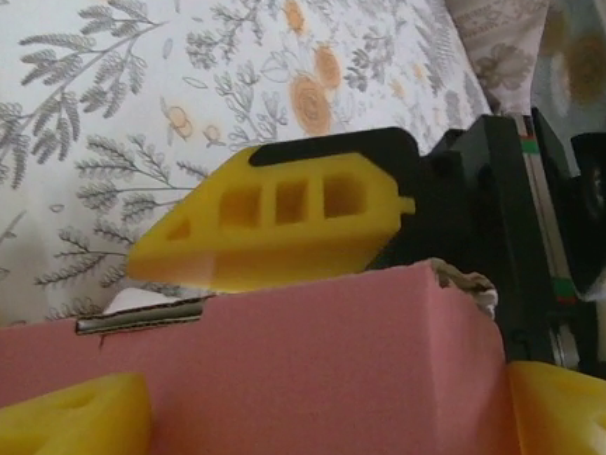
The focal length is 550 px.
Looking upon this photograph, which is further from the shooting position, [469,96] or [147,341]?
[469,96]

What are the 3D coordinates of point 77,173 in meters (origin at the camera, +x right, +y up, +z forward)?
(-0.075, 0.018, 0.183)

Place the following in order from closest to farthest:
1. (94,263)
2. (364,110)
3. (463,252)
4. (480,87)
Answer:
(463,252) < (94,263) < (364,110) < (480,87)

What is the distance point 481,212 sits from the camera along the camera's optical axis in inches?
4.91

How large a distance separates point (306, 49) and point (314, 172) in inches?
8.47

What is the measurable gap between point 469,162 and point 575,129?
0.038 metres

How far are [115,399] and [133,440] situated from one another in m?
0.010

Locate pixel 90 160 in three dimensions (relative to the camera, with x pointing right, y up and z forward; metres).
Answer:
(-0.073, 0.023, 0.188)

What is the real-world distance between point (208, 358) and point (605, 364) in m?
0.085

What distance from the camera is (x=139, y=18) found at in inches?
8.52

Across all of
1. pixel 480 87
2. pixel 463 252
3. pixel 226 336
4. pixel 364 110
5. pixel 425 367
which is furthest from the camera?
pixel 480 87

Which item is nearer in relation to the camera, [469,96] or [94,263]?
[94,263]

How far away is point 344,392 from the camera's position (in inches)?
3.25

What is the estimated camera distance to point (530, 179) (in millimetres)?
126

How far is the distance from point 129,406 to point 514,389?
0.062 metres

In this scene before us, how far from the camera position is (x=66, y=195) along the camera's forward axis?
0.178 meters

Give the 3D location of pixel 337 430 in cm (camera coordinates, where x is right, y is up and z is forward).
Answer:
(0.5, -2.9, 8.1)

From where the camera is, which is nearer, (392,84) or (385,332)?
(385,332)

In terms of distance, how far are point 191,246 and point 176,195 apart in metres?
0.098

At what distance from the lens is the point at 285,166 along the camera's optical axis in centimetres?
12.8

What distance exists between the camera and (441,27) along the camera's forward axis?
55.4 cm

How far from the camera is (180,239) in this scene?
5.00 inches

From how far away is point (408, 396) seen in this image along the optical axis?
0.077 metres
